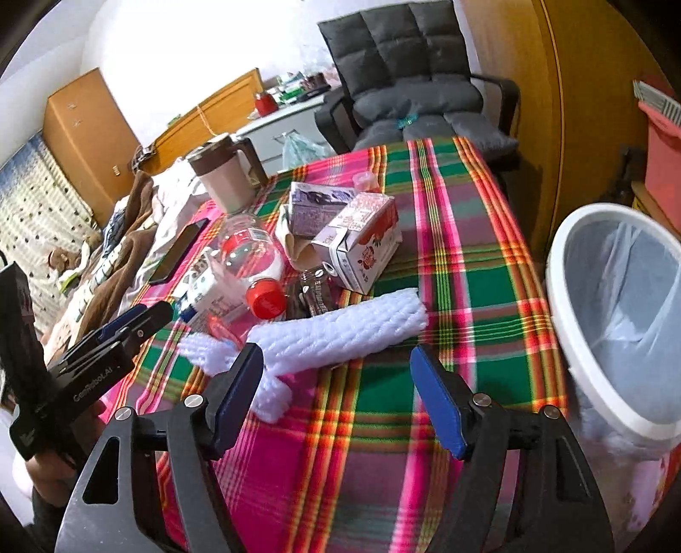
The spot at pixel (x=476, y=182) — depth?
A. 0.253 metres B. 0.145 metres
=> A.
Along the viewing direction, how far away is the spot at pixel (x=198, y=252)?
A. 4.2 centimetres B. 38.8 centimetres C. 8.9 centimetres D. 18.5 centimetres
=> B.
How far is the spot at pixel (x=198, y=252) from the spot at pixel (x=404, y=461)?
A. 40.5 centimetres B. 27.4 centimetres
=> A.
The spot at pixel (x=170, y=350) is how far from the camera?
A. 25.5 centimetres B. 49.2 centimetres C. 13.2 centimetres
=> A.
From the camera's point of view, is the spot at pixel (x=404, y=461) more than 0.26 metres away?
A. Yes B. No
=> B.
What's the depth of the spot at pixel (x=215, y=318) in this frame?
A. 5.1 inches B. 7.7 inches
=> B.
